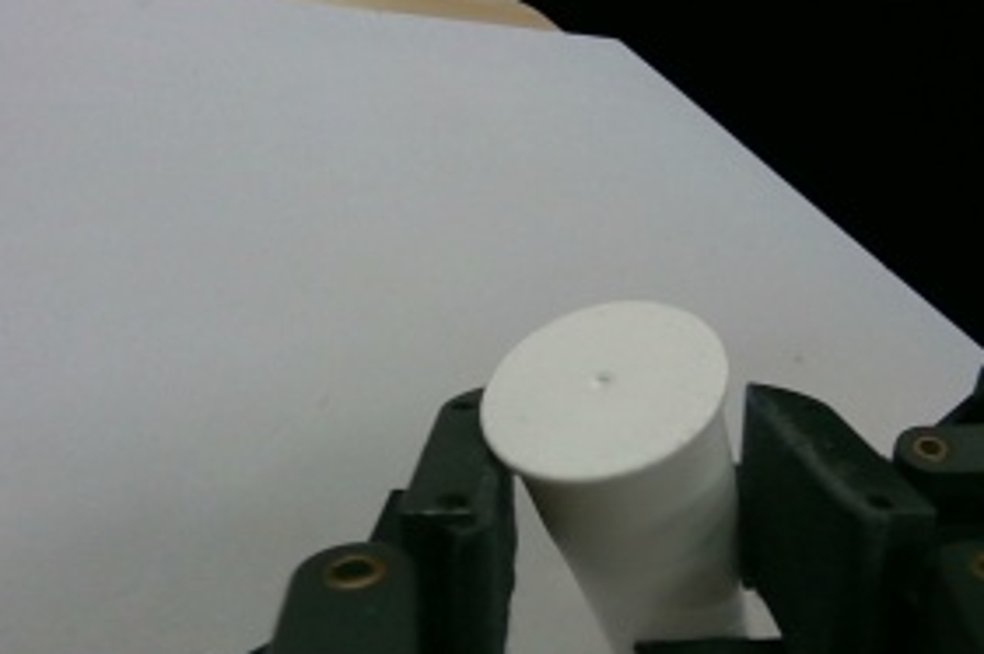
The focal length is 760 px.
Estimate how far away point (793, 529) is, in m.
0.084
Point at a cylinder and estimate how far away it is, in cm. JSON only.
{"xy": [621, 484], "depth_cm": 7.9}
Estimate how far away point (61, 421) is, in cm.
17.1
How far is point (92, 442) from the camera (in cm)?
17.1
